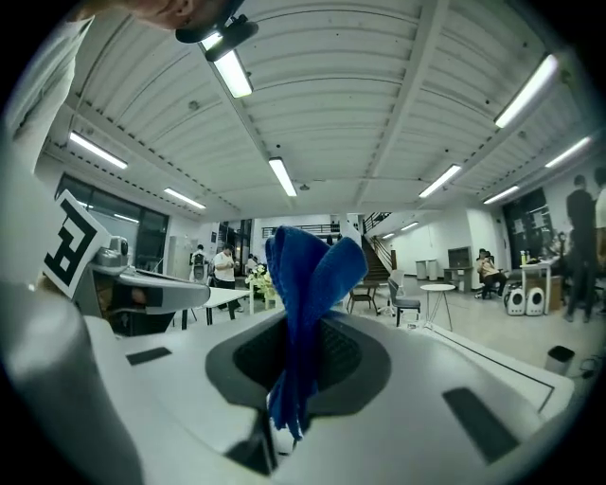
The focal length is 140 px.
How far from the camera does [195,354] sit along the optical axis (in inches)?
1.38

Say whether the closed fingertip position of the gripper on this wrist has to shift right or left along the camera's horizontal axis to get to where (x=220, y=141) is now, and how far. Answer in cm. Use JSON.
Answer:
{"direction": "left", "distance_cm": 129.4}

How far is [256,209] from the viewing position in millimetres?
4363

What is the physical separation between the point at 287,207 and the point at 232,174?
1.94 metres

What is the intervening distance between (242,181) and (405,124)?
313.7 cm

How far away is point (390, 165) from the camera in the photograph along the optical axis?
2264 mm

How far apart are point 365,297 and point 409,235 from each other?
336.6cm

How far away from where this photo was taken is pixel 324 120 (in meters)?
1.56

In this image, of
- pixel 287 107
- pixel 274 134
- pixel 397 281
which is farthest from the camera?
pixel 397 281

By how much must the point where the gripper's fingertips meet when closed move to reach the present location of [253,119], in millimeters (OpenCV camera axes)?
(-667, -1644, 1391)

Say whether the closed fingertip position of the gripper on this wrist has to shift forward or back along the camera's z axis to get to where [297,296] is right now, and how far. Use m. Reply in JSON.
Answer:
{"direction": "back", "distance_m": 0.018}

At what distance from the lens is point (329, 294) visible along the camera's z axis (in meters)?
0.09

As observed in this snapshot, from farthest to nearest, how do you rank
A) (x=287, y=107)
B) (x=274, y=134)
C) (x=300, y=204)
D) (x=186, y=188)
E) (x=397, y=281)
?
(x=300, y=204), (x=186, y=188), (x=397, y=281), (x=274, y=134), (x=287, y=107)

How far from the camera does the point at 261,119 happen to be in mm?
1513

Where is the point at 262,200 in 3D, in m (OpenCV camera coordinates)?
(-1.145, -1.091, 3.779)

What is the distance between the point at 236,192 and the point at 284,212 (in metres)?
1.52

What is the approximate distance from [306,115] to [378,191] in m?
2.53

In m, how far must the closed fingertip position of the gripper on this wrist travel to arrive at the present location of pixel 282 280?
0.03

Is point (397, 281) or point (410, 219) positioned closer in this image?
point (397, 281)

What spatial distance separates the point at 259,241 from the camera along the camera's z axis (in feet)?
14.20

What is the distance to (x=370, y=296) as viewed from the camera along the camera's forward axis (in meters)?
2.69

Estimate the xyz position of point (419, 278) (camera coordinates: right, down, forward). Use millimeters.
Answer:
(3997, 1356, 4031)

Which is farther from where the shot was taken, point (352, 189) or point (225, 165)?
point (352, 189)

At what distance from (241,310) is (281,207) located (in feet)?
9.87

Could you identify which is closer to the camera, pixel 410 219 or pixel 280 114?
pixel 280 114

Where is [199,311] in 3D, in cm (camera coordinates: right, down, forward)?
(-215.4, 147.0, 235.7)

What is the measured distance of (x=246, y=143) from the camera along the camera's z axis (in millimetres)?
1873
